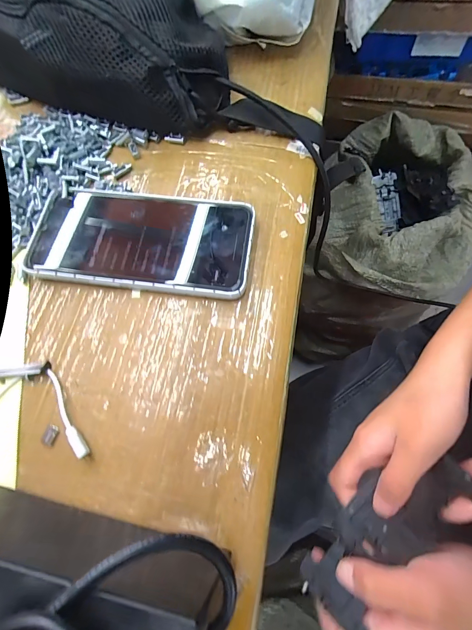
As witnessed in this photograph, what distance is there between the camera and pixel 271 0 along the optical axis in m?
0.256

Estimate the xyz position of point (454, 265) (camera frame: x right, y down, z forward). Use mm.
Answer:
(445, -100, 611)

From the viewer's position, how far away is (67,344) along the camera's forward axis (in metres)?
0.208

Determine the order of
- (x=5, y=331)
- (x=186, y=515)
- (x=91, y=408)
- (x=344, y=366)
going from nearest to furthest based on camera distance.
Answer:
1. (x=186, y=515)
2. (x=91, y=408)
3. (x=5, y=331)
4. (x=344, y=366)

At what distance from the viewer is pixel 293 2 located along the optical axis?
26.8 centimetres

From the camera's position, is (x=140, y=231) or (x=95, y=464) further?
(x=140, y=231)

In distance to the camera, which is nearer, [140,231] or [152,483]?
[152,483]

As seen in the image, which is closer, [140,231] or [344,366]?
[140,231]

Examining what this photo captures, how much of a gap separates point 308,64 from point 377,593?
17.19 inches

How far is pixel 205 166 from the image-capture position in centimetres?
26.0

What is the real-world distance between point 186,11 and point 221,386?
13.13 inches

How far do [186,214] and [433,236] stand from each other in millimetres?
435

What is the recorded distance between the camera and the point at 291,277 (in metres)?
0.223

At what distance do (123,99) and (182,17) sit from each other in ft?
0.309

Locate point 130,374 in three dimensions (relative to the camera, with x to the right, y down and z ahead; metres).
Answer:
(-0.070, 0.040, 0.199)

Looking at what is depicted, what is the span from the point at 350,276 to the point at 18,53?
1.626ft

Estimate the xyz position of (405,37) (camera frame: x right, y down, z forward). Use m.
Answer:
(0.348, -0.568, 0.612)

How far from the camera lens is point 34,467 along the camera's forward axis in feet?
0.595

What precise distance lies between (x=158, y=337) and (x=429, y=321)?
386 millimetres

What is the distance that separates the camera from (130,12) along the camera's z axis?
0.228 meters

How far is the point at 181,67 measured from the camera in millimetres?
241

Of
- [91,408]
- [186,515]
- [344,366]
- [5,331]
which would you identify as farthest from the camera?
[344,366]

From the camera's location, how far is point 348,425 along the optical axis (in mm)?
322
